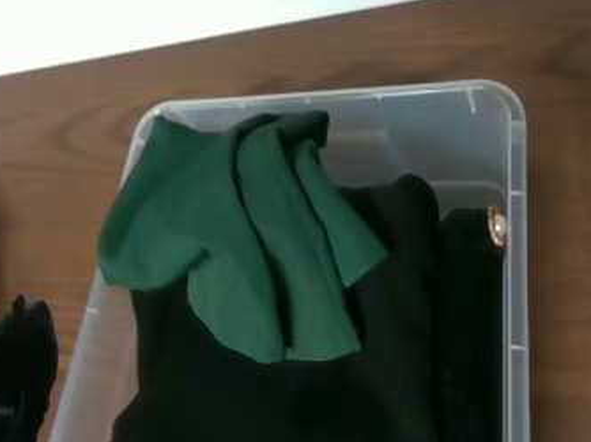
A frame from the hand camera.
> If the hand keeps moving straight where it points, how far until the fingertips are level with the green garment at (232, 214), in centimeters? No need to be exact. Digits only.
21
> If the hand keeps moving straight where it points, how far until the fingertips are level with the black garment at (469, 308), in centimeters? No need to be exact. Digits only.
18
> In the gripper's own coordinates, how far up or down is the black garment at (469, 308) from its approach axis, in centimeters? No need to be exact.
down by 14
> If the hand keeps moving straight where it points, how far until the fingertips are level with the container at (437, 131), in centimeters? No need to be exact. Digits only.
29
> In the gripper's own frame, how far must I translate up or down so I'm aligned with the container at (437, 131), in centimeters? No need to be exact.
down by 9
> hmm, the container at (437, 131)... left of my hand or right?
right
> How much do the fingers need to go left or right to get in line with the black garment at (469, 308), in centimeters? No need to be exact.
right by 7
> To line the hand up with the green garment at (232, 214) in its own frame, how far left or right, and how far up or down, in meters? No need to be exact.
left by 0.06, down by 0.10
